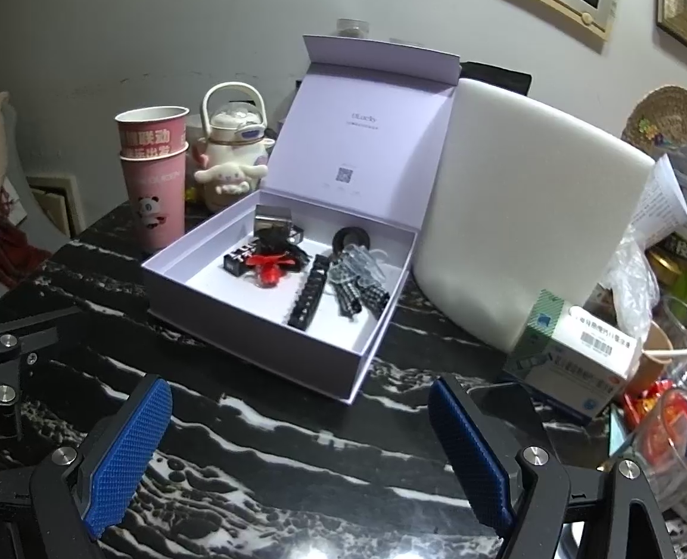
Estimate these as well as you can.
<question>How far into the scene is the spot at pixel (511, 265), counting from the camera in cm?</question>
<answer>34.1 cm</answer>
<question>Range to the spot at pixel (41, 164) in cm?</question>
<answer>82.5 cm</answer>
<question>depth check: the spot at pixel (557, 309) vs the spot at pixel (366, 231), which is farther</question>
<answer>The spot at pixel (366, 231)</answer>
